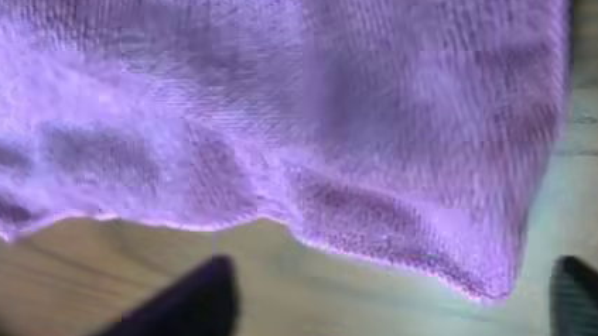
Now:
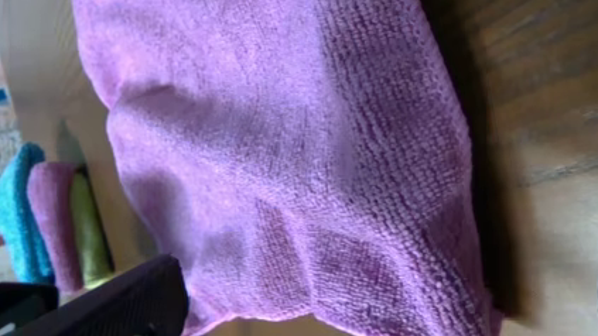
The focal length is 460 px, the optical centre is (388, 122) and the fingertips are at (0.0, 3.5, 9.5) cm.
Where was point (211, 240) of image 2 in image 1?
[65, 136]
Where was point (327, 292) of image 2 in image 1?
[332, 224]
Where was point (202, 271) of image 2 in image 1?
[74, 180]
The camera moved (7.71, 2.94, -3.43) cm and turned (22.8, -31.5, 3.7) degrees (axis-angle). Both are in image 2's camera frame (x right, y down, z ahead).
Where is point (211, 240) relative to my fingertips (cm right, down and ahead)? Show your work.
In image 1: (65, 136)
Lens distortion: small
Without the rotation = (65, 136) rotated by (-22.8, 31.5, -3.7) degrees = (355, 326)
Disparity in x = 355 - 211 = 144 px
Pixels from centre = 355 - 388 = -33 px
Depth = (focal length * move right - pixels from centre * move ahead) / disparity = (460 * 7.71 - (-33) * (-3.43)) / 144 = (3546.6 - 113.19) / 144 = 3433.41 / 144 = 23.8 cm
Right of the camera = (x - centre x) * depth / focal length = (211 - 388) * 23.8 / 460 = -9.2 cm
Down from the camera = (y - centre y) * depth / focal length = (240 - 122) * 23.8 / 460 = 6.1 cm
Offset = (right, down, depth) - fingertips = (-9.2, 6.1, 23.8) - (0.0, 3.5, 9.5) = (-9.2, 2.6, 14.3) cm
Is that point where the fingertips would close? no
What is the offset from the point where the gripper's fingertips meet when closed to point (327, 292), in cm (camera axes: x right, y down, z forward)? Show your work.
In image 1: (332, 224)
Lens distortion: small
Without the rotation = (332, 224) rotated by (-22.8, 31.5, -3.7) degrees = (636, 473)
Disparity in x = 636 - 327 = 309 px
Pixels from centre = 636 - 388 = 248 px
Depth = (focal length * move right - pixels from centre * move ahead) / disparity = (460 * 7.71 - 248 * (-3.43)) / 309 = (3546.6 - (-850.64)) / 309 = 4397.24 / 309 = 14.2 cm
Right of the camera = (x - centre x) * depth / focal length = (327 - 388) * 14.2 / 460 = -1.9 cm
Down from the camera = (y - centre y) * depth / focal length = (292 - 122) * 14.2 / 460 = 5.2 cm
Offset = (right, down, depth) - fingertips = (-1.9, 5.2, 14.2) - (0.0, 3.5, 9.5) = (-1.9, 1.7, 4.7) cm
Is that point where the fingertips would close? no
